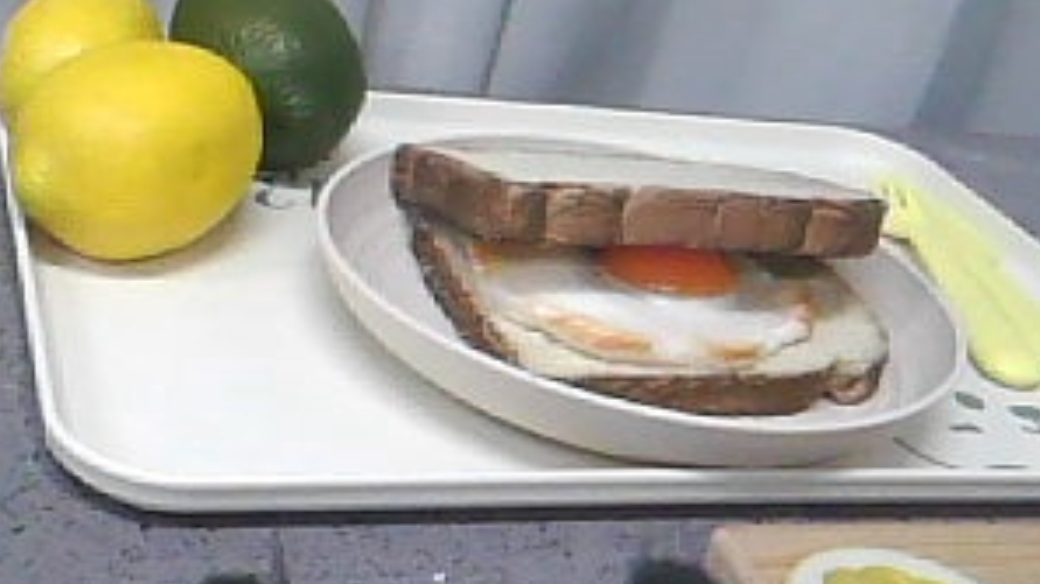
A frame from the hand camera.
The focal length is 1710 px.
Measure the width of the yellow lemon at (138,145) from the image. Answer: Around 7.4 centimetres across.
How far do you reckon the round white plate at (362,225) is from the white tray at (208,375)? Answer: Close to 10.1 centimetres.
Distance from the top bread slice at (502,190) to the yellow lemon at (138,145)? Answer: Close to 10.6 centimetres.
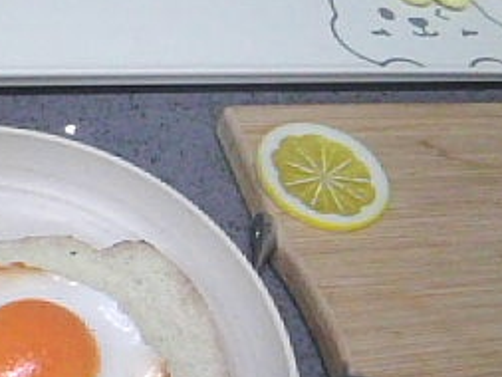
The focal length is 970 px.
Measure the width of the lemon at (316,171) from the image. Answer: Around 5.9 centimetres across.
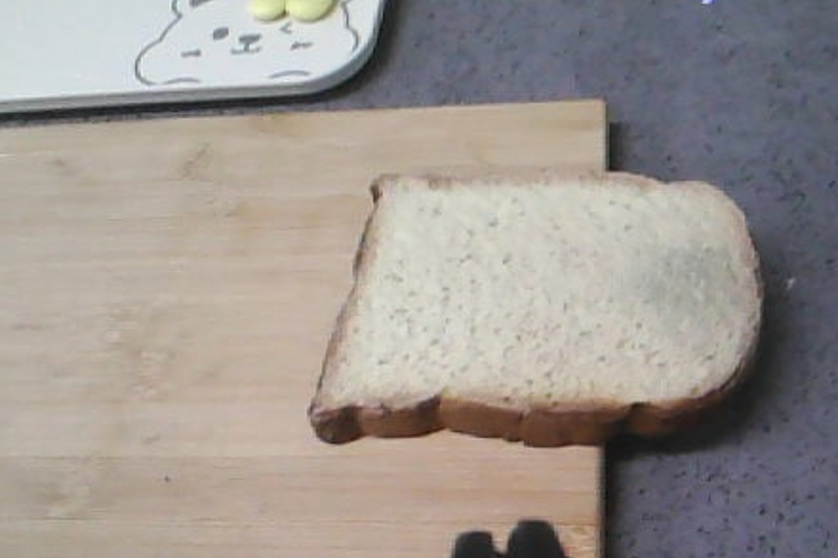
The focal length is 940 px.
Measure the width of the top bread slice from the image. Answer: Around 13.5 centimetres across.
